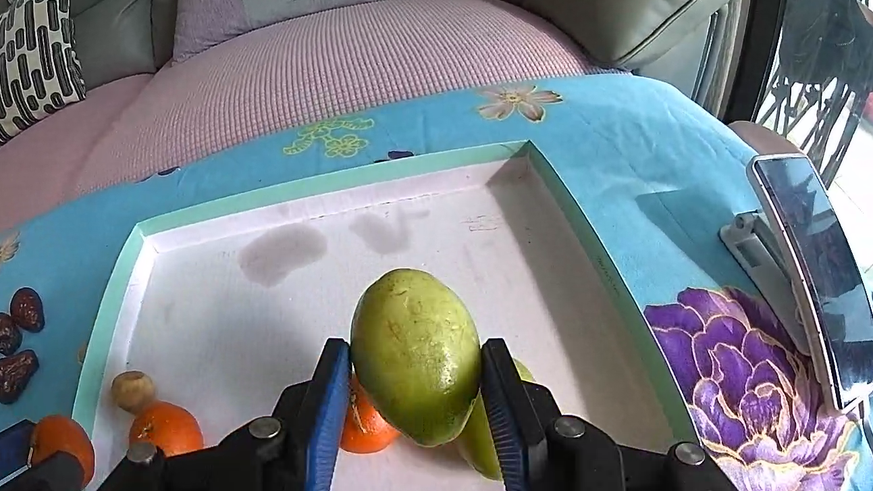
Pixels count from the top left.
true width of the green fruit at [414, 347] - 3.5 centimetres
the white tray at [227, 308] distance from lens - 23.1 centimetres
